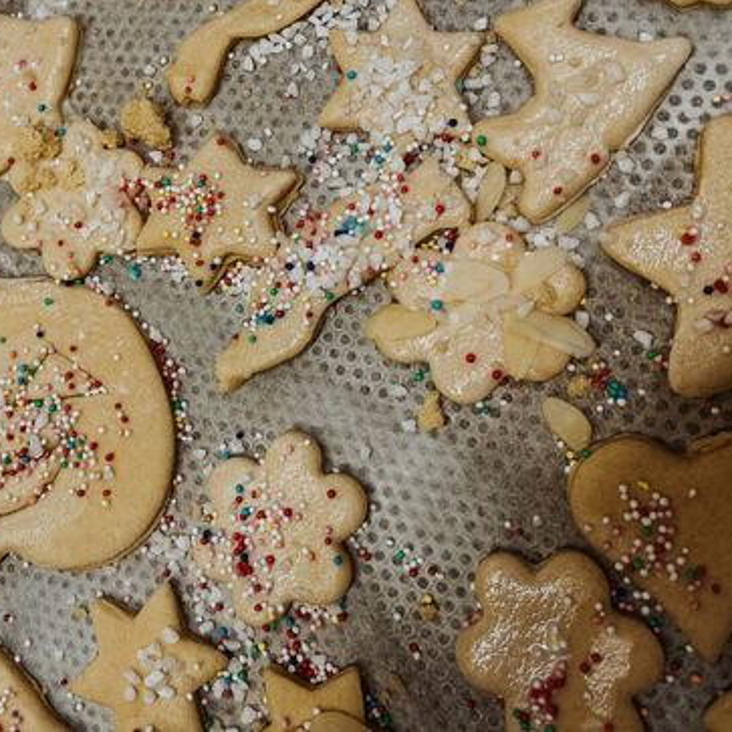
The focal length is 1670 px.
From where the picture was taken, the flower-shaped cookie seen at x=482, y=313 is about 0.383 meters away.
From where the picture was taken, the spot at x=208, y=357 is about 0.414 meters away.
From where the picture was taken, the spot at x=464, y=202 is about 0.387 meters away.
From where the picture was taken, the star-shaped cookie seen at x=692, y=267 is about 0.366 meters away.
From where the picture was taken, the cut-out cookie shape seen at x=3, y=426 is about 0.424 meters away.
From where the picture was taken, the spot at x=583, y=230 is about 0.380 meters away.
